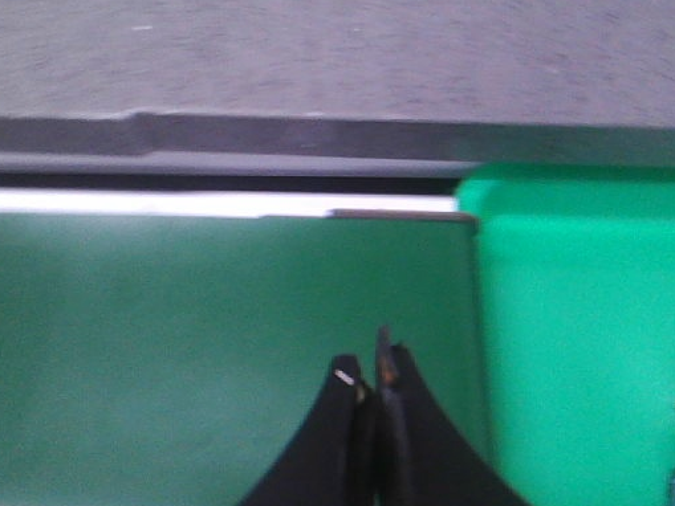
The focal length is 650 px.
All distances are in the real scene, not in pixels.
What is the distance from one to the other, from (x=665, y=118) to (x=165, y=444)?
294mm

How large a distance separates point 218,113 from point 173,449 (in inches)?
6.55

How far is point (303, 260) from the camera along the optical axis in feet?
1.08

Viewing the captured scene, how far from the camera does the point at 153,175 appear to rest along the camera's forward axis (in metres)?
0.40

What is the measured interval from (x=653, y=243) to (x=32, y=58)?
0.38 metres

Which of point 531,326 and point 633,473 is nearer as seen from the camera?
point 633,473

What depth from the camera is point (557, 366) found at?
1.232 ft

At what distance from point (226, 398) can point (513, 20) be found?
258mm

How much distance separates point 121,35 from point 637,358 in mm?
345

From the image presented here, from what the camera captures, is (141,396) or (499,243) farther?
(499,243)

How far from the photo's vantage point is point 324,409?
0.09 metres

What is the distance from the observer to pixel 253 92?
34.7 centimetres

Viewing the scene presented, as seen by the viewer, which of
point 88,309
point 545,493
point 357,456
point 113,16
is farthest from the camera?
point 113,16

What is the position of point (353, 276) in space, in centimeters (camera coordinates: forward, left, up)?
(32.6, -0.8, -1.2)

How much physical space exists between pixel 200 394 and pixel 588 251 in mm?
249

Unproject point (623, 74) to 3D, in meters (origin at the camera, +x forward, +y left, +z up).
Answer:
(0.348, -0.156, 0.097)

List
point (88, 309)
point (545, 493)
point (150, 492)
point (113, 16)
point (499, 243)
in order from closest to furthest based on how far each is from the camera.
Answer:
point (150, 492), point (88, 309), point (545, 493), point (113, 16), point (499, 243)

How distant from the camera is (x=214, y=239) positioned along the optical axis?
334 mm

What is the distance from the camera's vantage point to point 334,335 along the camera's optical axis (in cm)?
31.5

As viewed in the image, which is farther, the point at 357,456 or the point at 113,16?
the point at 113,16

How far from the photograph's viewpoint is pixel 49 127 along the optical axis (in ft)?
1.15

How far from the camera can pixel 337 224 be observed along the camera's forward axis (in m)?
0.34

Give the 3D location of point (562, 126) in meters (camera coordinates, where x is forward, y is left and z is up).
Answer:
(0.337, -0.118, 0.066)
